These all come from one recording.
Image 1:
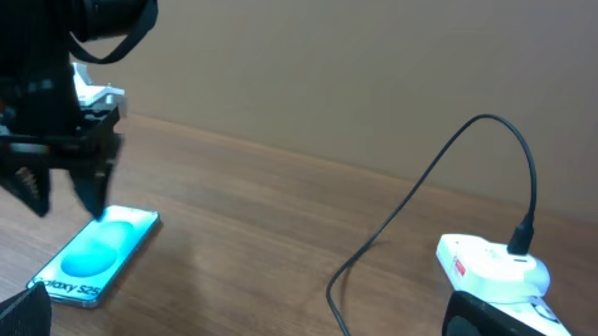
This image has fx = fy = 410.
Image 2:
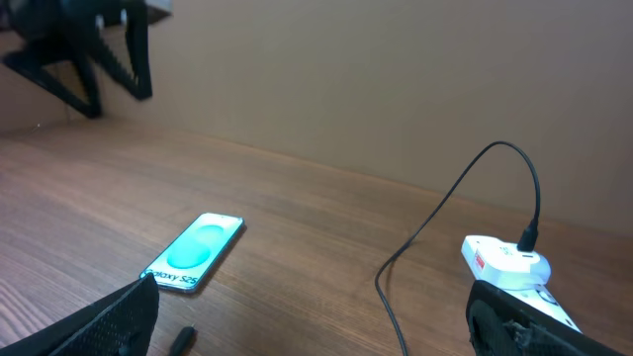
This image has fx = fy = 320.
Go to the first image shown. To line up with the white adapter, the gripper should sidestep right.
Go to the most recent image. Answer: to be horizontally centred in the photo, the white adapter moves left.
